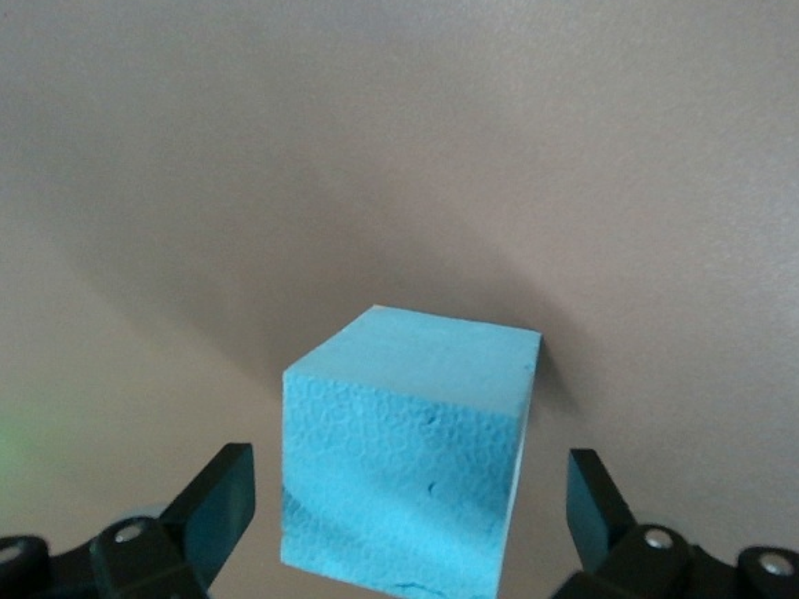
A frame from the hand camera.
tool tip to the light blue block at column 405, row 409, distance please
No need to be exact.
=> 5 centimetres
